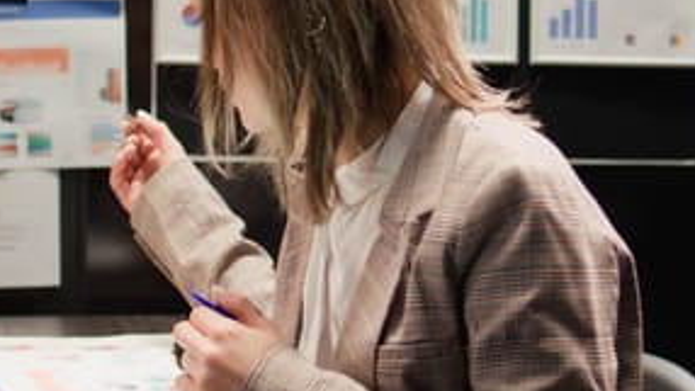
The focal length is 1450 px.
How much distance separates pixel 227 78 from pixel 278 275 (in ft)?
0.79

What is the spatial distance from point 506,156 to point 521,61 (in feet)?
3.62

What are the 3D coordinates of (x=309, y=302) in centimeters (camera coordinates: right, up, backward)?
(-4, -10, -136)

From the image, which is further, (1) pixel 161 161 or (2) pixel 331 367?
(1) pixel 161 161

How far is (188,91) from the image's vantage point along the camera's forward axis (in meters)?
2.15

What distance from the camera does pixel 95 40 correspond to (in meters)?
2.11

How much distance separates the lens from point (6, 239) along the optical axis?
2102mm

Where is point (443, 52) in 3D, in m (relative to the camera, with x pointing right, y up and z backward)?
(0.08, 0.12, -1.23)

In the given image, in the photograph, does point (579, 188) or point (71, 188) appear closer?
point (579, 188)

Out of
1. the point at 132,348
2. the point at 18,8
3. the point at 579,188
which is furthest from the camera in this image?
the point at 18,8

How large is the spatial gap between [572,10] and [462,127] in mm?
1067

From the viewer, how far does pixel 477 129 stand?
3.94 feet

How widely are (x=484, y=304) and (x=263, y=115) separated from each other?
280mm

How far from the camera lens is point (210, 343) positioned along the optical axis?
115cm

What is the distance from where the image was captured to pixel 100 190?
2132 mm

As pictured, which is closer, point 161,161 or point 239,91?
point 239,91

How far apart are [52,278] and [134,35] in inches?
14.8

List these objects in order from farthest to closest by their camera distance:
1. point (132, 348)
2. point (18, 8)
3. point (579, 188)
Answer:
point (18, 8), point (132, 348), point (579, 188)

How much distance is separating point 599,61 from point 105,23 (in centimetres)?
75

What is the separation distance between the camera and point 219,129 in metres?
2.12

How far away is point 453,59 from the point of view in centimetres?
124

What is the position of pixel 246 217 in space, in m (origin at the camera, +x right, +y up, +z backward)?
(-0.15, -0.03, -2.18)

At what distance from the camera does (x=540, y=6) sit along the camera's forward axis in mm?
2215
